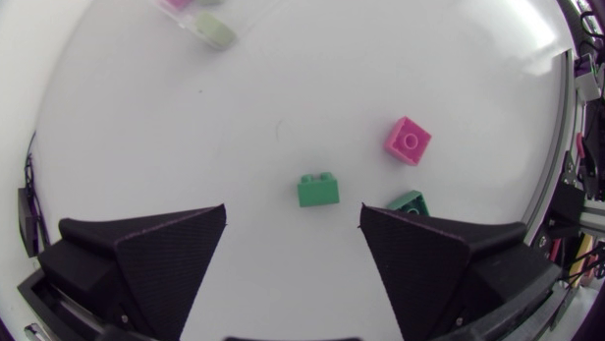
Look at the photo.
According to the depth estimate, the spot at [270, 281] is 211 millimeters from the camera.
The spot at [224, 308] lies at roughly 217 millimeters from the camera.
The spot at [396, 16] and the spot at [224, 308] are 388 millimeters apart.
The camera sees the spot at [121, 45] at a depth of 211 millimeters.
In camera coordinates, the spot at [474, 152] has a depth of 189 millimeters.
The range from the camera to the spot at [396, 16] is 186 millimeters.
